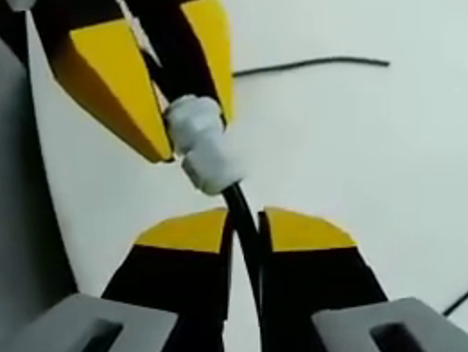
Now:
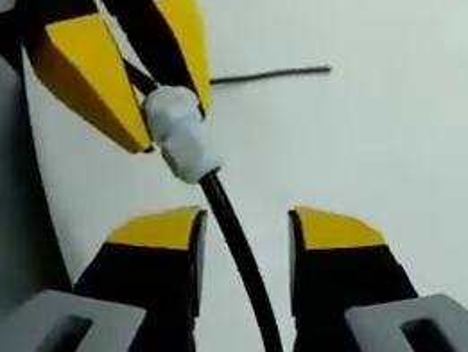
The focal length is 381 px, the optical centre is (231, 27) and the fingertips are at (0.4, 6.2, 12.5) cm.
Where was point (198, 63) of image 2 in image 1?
[222, 72]
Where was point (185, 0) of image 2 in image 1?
[212, 7]
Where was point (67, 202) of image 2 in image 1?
[70, 197]
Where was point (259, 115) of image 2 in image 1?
[259, 114]
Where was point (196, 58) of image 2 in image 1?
[220, 67]
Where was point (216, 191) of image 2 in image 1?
[239, 202]
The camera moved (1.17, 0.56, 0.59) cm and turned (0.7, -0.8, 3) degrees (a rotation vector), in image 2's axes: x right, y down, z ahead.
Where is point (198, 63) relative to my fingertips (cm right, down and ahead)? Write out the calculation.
Same point in image 1: (222, 72)
Lens distortion: small
Corrected for the turn = (222, 72) rotated by (-0.7, 0.8, -3) degrees = (230, 77)
Disparity in x = 230 - 198 = 32 px
Pixels from centre = 230 - 231 = -1 px
Depth = (focal length × move right - pixels from centre × move ahead) / disparity = (381 × 1.17 - (-1) × 0.59) / 32 = (445.77 - (-0.59)) / 32 = 446.36 / 32 = 13.9 cm
Right of the camera = (x - centre x) × depth / focal length = (198 - 231) × 13.9 / 381 = -1.2 cm
Down from the camera = (y - centre y) × depth / focal length = (63 - 27) × 13.9 / 381 = 1.3 cm
From the fingertips = (right, down, depth) - fingertips = (-1.2, 1.3, 13.9) - (0.4, 6.2, 12.5) = (-1.6, -4.9, 1.4) cm
If I closed now, would that point be between the fingertips? no
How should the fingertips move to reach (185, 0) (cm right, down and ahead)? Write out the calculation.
Same point in image 1: (212, 7)
Lens distortion: small
Corrected for the turn = (212, 7) rotated by (-0.7, 0.8, -3) degrees = (216, 13)
Disparity in x = 216 - 185 = 31 px
Pixels from centre = 216 - 231 = -15 px
Depth = (focal length × move right - pixels from centre × move ahead) / disparity = (381 × 1.17 - (-15) × 0.59) / 31 = (445.77 - (-8.85)) / 31 = 454.62 / 31 = 14.7 cm
Right of the camera = (x - centre x) × depth / focal length = (185 - 231) × 14.7 / 381 = -1.8 cm
Down from the camera = (y - centre y) × depth / focal length = (0 - 27) × 14.7 / 381 = -1.0 cm
From the fingertips = (right, down, depth) - fingertips = (-1.8, -1.0, 14.7) - (0.4, 6.2, 12.5) = (-2.2, -7.2, 2.2) cm
If I closed now, would that point be between the fingertips? no
